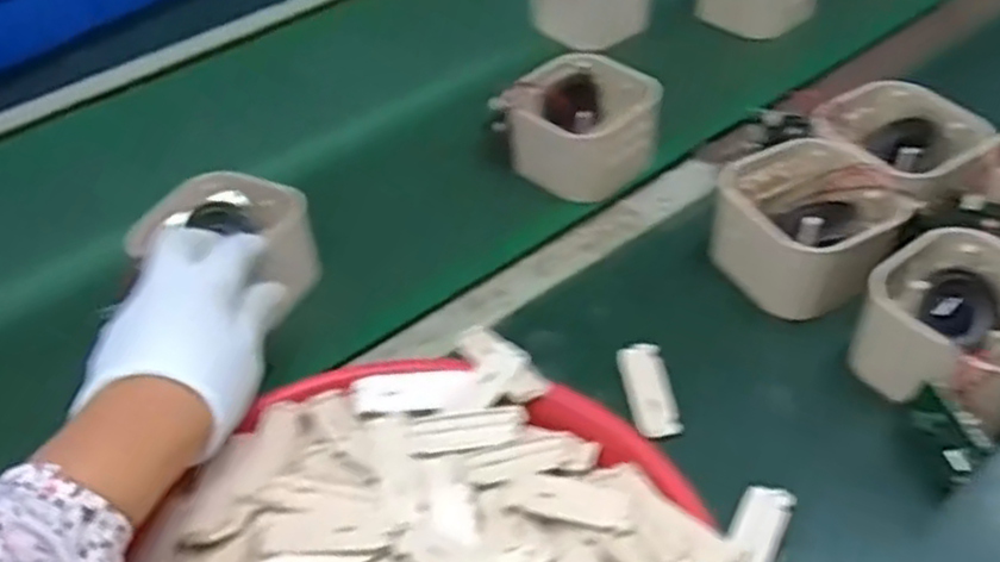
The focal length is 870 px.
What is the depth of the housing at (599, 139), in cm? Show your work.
Edge pixels: (488, 103), (661, 103)
Real size ~ 12.4 cm
Apparent size = 661 - 488 = 173 px
Distance = focal length * real size / apparent size = 870 * 12.4 / 173 = 62.4 cm
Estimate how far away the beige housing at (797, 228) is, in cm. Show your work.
Edge pixels: (714, 204), (922, 204)
Real size ~ 12.6 cm
Apparent size = 922 - 714 = 208 px
Distance = focal length * real size / apparent size = 870 * 12.6 / 208 = 52.7 cm
